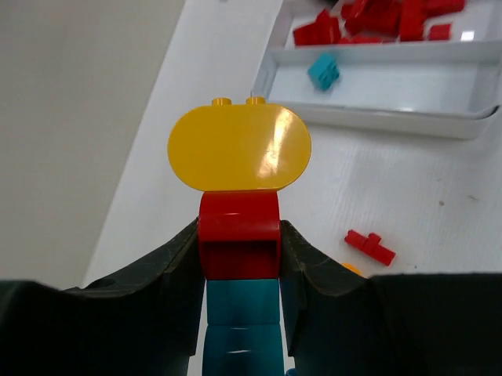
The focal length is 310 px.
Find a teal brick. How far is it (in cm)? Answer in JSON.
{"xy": [238, 301], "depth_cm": 12.1}
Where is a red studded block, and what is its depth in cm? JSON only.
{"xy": [239, 222], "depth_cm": 11.3}
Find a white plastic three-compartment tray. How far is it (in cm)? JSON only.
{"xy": [422, 88], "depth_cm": 34.3}
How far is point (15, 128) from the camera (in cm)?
38.9
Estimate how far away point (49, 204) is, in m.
0.44
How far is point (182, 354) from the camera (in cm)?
9.2
